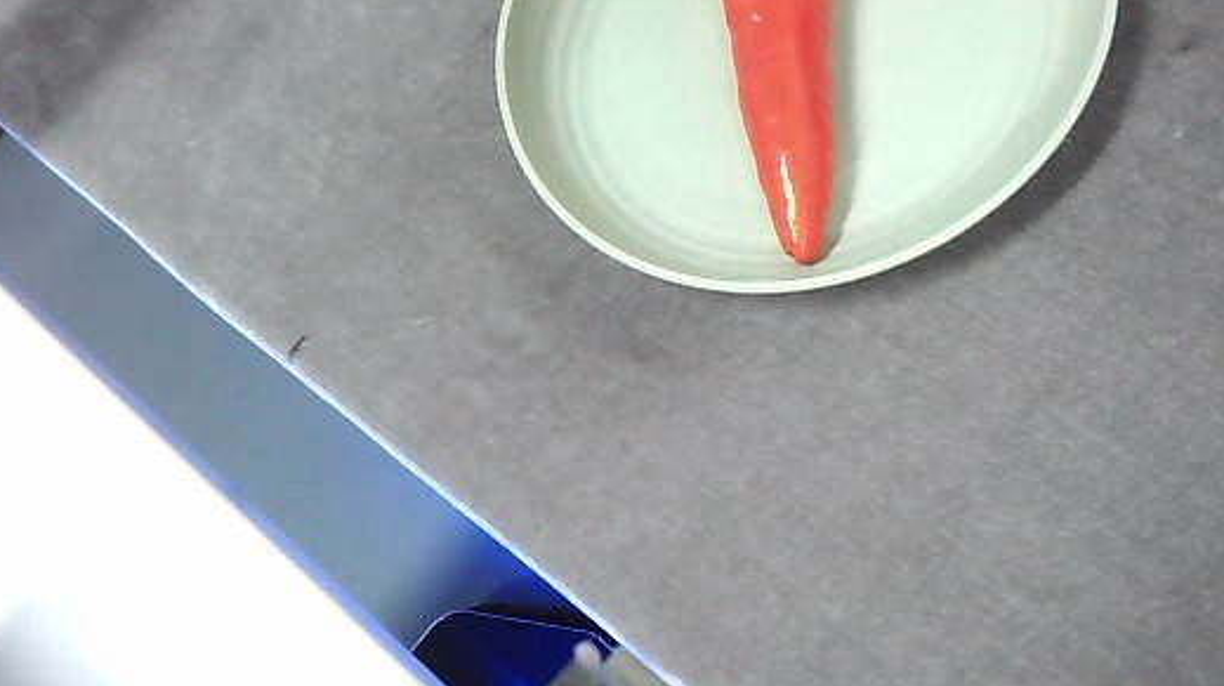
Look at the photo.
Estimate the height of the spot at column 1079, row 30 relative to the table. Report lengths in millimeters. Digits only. 18
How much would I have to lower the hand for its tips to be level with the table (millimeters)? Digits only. 195
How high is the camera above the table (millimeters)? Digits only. 326
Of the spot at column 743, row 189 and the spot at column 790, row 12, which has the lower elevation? spot at column 743, row 189
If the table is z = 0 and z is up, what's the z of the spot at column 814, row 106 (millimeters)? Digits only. 24
